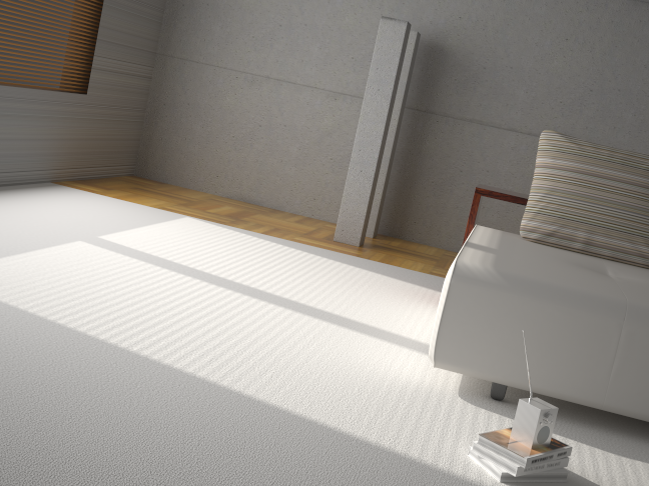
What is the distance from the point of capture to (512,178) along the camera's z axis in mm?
7191

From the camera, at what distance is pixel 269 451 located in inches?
102

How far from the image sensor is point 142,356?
3.19 meters

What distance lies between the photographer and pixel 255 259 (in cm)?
532

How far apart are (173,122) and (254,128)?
2.40ft

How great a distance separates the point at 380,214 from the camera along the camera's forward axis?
7.23 meters

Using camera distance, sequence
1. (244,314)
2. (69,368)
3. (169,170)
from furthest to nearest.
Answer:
(169,170)
(244,314)
(69,368)

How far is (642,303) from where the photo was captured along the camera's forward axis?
3.31 metres

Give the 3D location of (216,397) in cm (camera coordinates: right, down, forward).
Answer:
(-35, 50, 293)

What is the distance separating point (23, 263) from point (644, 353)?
2723mm

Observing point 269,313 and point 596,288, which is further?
point 269,313

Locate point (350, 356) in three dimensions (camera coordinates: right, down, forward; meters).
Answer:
(0.11, 0.47, 3.70)

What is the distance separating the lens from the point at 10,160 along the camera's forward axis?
6.02 m

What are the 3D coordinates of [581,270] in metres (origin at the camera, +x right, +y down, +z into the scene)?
(1.14, 0.12, 3.87)

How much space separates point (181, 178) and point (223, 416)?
5251 millimetres

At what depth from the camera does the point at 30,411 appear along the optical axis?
2.55 m

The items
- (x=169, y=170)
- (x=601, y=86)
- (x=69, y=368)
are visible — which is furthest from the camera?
(x=169, y=170)

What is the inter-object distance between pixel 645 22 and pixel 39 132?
15.3 ft

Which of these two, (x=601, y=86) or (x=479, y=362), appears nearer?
(x=479, y=362)

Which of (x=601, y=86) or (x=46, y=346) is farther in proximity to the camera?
(x=601, y=86)

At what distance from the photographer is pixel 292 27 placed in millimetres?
7459

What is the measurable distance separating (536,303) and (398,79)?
349cm

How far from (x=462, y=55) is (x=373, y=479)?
17.2 feet
